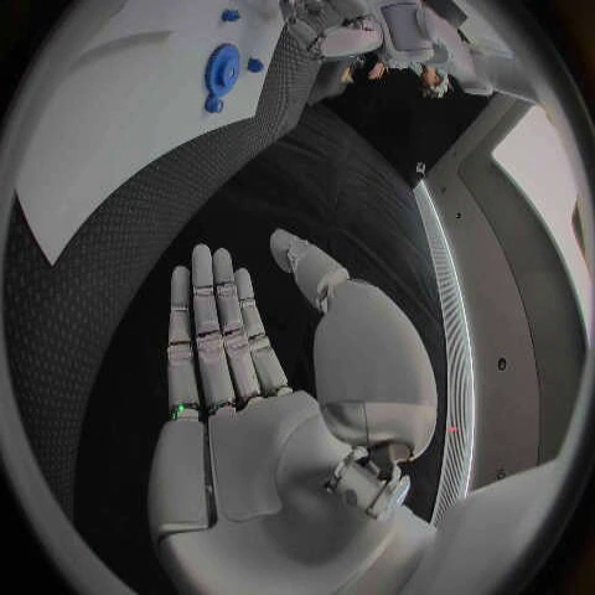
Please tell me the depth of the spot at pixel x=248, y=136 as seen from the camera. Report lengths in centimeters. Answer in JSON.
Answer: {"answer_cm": 31.7}
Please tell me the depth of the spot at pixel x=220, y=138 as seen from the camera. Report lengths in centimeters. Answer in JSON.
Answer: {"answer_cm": 22.5}
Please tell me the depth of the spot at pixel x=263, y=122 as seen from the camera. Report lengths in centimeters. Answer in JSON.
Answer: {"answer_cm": 33.8}
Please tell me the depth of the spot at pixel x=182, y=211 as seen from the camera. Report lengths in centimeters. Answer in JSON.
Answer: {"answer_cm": 23.6}
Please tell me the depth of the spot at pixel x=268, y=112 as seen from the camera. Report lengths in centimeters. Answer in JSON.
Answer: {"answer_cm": 32.5}
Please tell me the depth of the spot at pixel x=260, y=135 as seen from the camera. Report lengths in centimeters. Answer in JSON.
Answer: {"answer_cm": 37.4}
